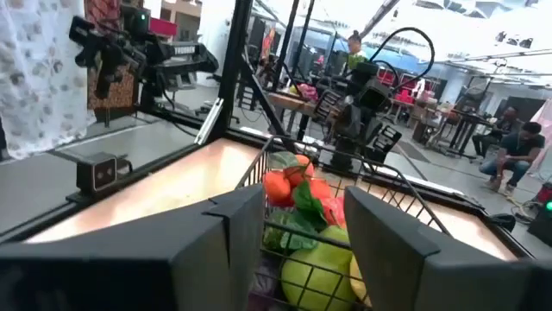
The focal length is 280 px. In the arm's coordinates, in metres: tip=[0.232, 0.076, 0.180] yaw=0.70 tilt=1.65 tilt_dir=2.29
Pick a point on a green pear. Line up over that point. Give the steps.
Green pear: at (315, 272)
Going straight down, the gripper lands: below the image
Offset right in the image ≈ 0.058 m
Offset up in the image ≈ 0.131 m
Image right, in the arm's axes = (cos(yaw), sin(yaw)) = (cos(0.70), sin(0.70)) = (0.765, 0.644)
Image up, in the arm's axes = (-sin(yaw), cos(yaw)) = (-0.644, 0.765)
Move = offset right * image right + offset up * image up = 0.058 * (0.765, 0.644) + 0.131 * (-0.644, 0.765) = (-0.040, 0.138) m
Target = tip + move = (0.232, 0.076) + (-0.040, 0.138) = (0.192, 0.214) m
Length of the move = sqrt((-0.040)^2 + 0.138^2) = 0.144 m
Lined up before moving (within 0.02 m)? 0.144 >= 0.02, so no
